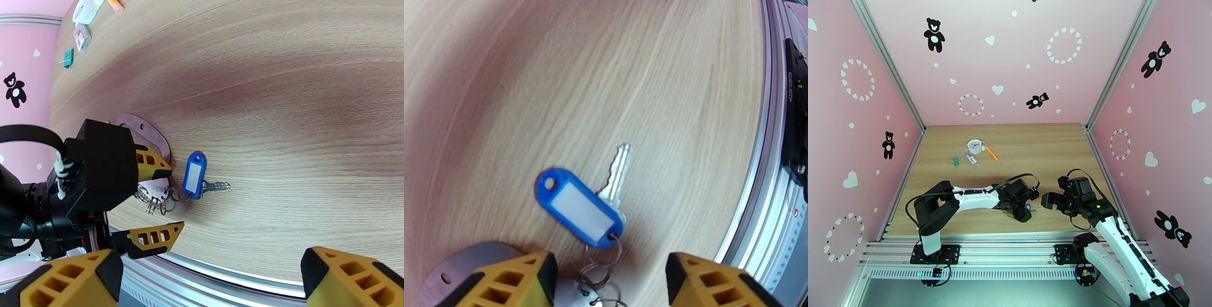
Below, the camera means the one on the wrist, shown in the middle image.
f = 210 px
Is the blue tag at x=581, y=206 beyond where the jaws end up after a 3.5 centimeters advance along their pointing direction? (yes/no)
No.
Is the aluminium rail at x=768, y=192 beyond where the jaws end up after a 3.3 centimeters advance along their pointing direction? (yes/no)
Yes.
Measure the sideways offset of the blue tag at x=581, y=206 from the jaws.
Best guess: 0.6 inches left.
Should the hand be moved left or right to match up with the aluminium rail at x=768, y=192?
Right, I think.
